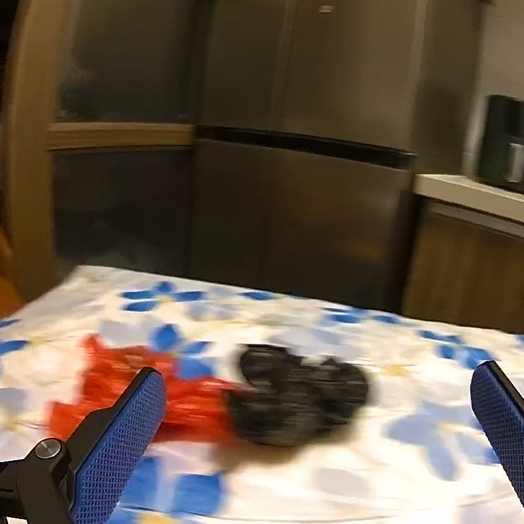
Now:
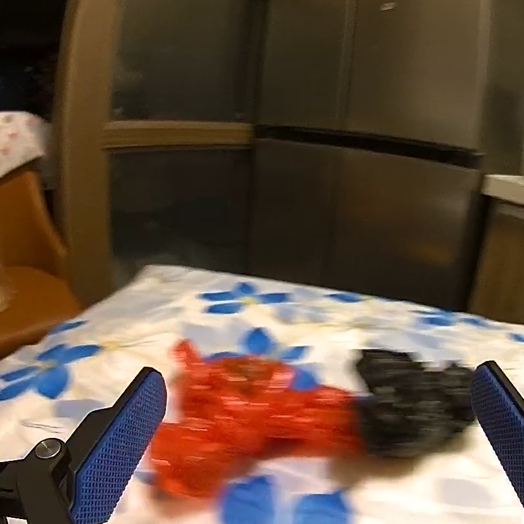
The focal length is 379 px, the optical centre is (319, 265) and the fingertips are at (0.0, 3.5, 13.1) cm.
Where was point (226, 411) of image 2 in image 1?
[112, 394]
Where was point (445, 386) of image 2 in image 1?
[314, 379]
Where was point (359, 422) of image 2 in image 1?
[231, 410]
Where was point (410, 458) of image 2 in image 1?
[287, 446]
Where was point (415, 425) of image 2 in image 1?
[281, 414]
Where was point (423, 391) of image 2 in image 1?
[291, 383]
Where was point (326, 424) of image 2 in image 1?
[204, 411]
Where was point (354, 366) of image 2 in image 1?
[238, 360]
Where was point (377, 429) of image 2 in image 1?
[247, 417]
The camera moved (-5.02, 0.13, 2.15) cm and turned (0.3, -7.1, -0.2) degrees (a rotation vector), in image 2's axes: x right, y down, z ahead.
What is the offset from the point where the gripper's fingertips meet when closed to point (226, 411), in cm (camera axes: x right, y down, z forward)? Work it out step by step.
Match in image 1: (112, 394)
Lens distortion: too large to triangulate
Estimated depth ≈ 18.3 cm
Right of the camera ≈ -4.9 cm
Down from the camera ≈ 7.6 cm
From the fingertips = (right, down, depth) - fingertips = (-4.9, 7.6, 18.3) - (0.0, 3.5, 13.1) = (-4.9, 4.1, 5.2) cm
Between the fingers? no
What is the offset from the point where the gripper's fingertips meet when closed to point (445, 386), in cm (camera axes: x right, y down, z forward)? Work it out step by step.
Match in image 1: (314, 379)
Lens distortion: too large to triangulate
Estimated depth ≈ 21.4 cm
Right of the camera ≈ 7.7 cm
Down from the camera ≈ 7.4 cm
From the fingertips = (right, down, depth) - fingertips = (7.7, 7.4, 21.4) - (0.0, 3.5, 13.1) = (7.7, 3.9, 8.3) cm
Between the fingers? no
